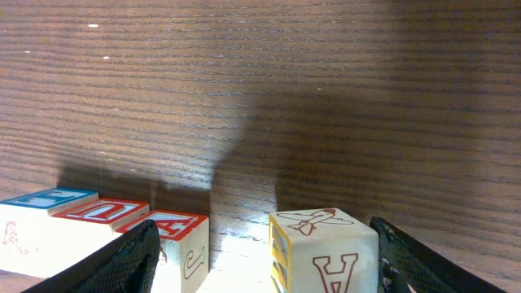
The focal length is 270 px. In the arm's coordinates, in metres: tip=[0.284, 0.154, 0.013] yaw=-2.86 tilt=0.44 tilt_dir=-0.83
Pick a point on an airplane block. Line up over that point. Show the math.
Airplane block: at (28, 210)
Where the gripper would land: (264, 229)
Offset right in the picture ≈ -0.098 m
Offset up in the picture ≈ 0.006 m
Picture right, in the arm's axes = (cos(yaw), sin(yaw)) = (cos(-2.86), sin(-2.86)) = (-0.961, -0.278)
Picture up, in the arm's axes = (-sin(yaw), cos(yaw)) = (0.278, -0.961)
Move = offset right × picture right + offset up × picture up = -0.098 × (-0.961, -0.278) + 0.006 × (0.278, -0.961) = (0.096, 0.021) m
Target = tip + move = (0.284, 0.154) + (0.096, 0.021) = (0.380, 0.175) m
Length of the move = √(0.096² + 0.021²) = 0.098 m
Lined up before moving (within 0.02 m)? 0.098 ≥ 0.02, so no
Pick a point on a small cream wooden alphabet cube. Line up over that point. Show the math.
Small cream wooden alphabet cube: at (85, 224)
Where the gripper would land: (264, 229)
Offset right in the picture ≈ -0.069 m
Offset up in the picture ≈ 0.002 m
Picture right, in the arm's axes = (cos(yaw), sin(yaw)) = (cos(-2.86), sin(-2.86)) = (-0.961, -0.278)
Picture up, in the arm's axes = (-sin(yaw), cos(yaw)) = (0.278, -0.961)
Move = offset right × picture right + offset up × picture up = -0.069 × (-0.961, -0.278) + 0.002 × (0.278, -0.961) = (0.067, 0.017) m
Target = tip + move = (0.284, 0.154) + (0.067, 0.017) = (0.351, 0.171) m
Length of the move = √(0.067² + 0.017²) = 0.069 m
Lined up before moving (within 0.02 m)? 0.069 ≥ 0.02, so no
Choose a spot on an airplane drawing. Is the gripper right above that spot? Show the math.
Airplane drawing: at (321, 216)
Where the gripper would land: (264, 229)
Offset right in the picture ≈ 0.023 m
Offset up in the picture ≈ 0.007 m
Picture right, in the arm's axes = (cos(yaw), sin(yaw)) = (cos(-2.86), sin(-2.86)) = (-0.961, -0.278)
Picture up, in the arm's axes = (-sin(yaw), cos(yaw)) = (0.278, -0.961)
Move = offset right × picture right + offset up × picture up = 0.023 × (-0.961, -0.278) + 0.007 × (0.278, -0.961) = (-0.020, -0.013) m
Target = tip + move = (0.284, 0.154) + (-0.020, -0.013) = (0.264, 0.141) m
Length of the move = √((-0.020)² + (-0.013)²) = 0.024 m
Lined up (within 0.02 m)? 0.024 ≥ 0.02, so no
